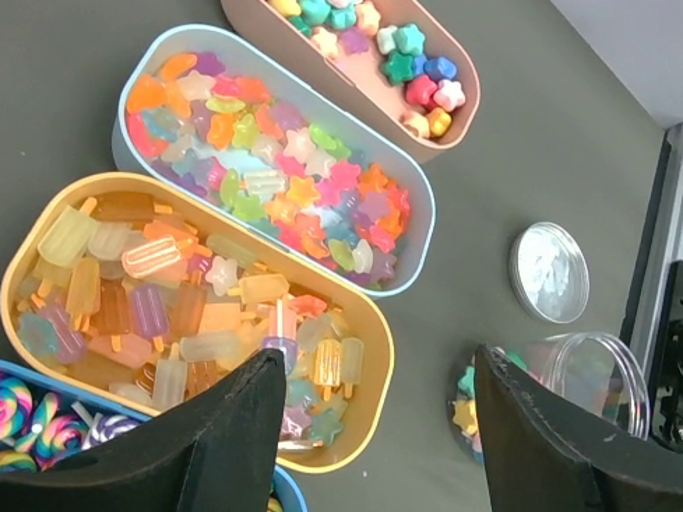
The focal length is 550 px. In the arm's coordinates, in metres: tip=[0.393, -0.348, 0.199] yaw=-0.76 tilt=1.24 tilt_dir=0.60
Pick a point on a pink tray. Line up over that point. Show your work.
Pink tray: at (245, 10)
Going straight down, the gripper lands at: (214, 412)
Error right in the image ≈ -0.013 m, after correcting for the viewing angle (in raw pixels, the point is right of the landing spot)
Error up in the image ≈ 0.234 m
Image right, in the arm's axes = (cos(yaw), sin(yaw)) = (cos(-0.76), sin(-0.76)) = (0.725, -0.689)
Image up, in the arm's axes = (-sin(yaw), cos(yaw)) = (0.689, 0.725)
Move = error right · image right + error up · image up = -0.013 · (0.725, -0.689) + 0.234 · (0.689, 0.725) = (0.152, 0.179) m
New position = tip + move = (0.393, -0.348) + (0.152, 0.179) = (0.545, -0.169) m
Distance to move = √(0.152² + 0.179²) = 0.235 m
Already lined up (within 0.02 m)? 0.235 ≥ 0.02, so no
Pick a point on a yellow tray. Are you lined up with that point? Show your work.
Yellow tray: at (365, 318)
Going straight down, the gripper lands at: (214, 412)
Error right in the image ≈ 0.076 m
Error up in the image ≈ 0.055 m
Image right, in the arm's axes = (cos(yaw), sin(yaw)) = (cos(-0.76), sin(-0.76)) = (0.725, -0.689)
Image up, in the arm's axes = (-sin(yaw), cos(yaw)) = (0.689, 0.725)
Move = error right · image right + error up · image up = 0.076 · (0.725, -0.689) + 0.055 · (0.689, 0.725) = (0.093, -0.012) m
New position = tip + move = (0.393, -0.348) + (0.093, -0.012) = (0.486, -0.360) m
Distance to move = √(0.093² + (-0.012)²) = 0.094 m
Lined up (within 0.02 m)? 0.094 ≥ 0.02, so no
